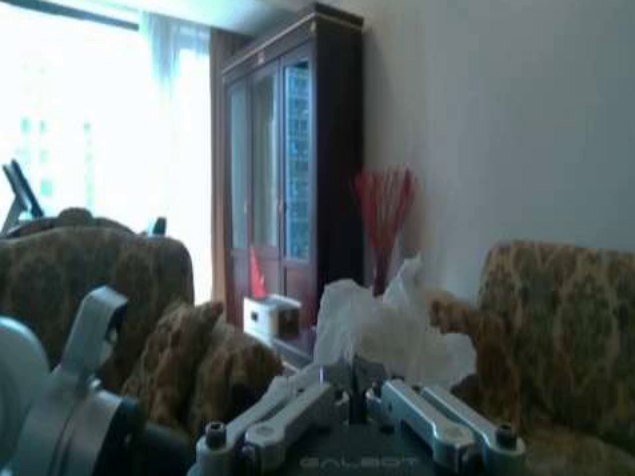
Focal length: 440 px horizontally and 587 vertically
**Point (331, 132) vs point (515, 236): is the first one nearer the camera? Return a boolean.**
False

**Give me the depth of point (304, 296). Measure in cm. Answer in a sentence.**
That's 301 centimeters.

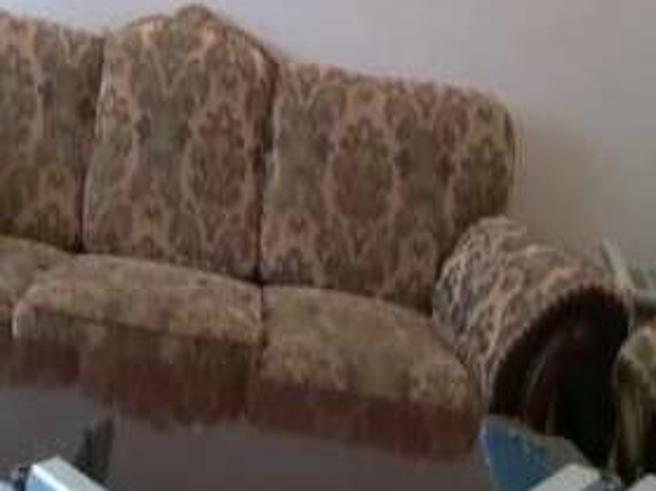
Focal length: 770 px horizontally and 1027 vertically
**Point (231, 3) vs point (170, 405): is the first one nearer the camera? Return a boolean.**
False

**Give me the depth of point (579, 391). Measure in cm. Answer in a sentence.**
That's 186 centimeters.

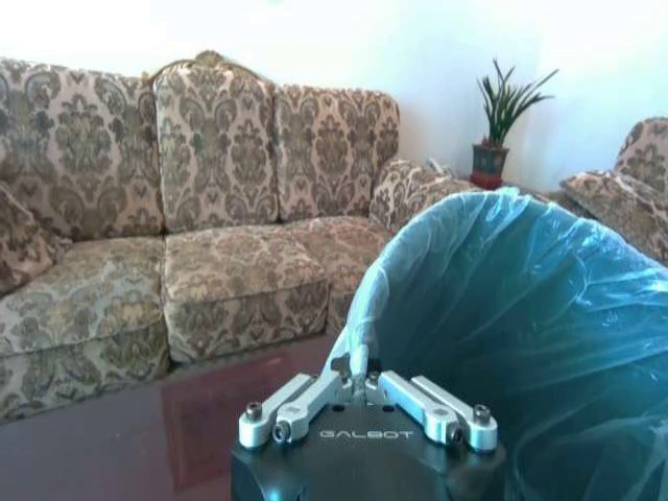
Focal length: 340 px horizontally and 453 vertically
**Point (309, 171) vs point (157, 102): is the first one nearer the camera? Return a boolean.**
False

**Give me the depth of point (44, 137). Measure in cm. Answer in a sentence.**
That's 131 centimeters.

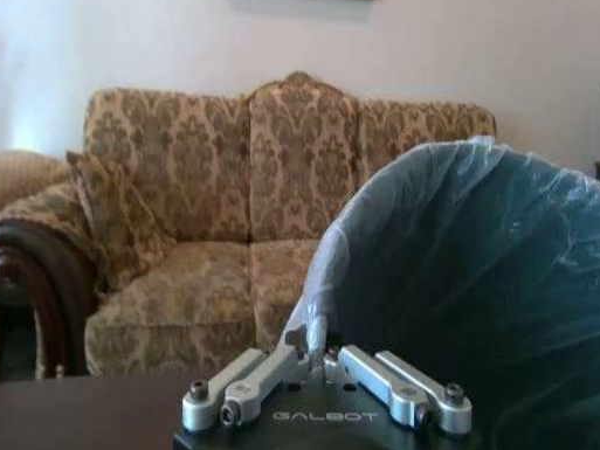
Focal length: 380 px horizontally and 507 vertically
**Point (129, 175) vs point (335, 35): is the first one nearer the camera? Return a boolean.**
True

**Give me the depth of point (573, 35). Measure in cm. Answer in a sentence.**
That's 231 centimeters.

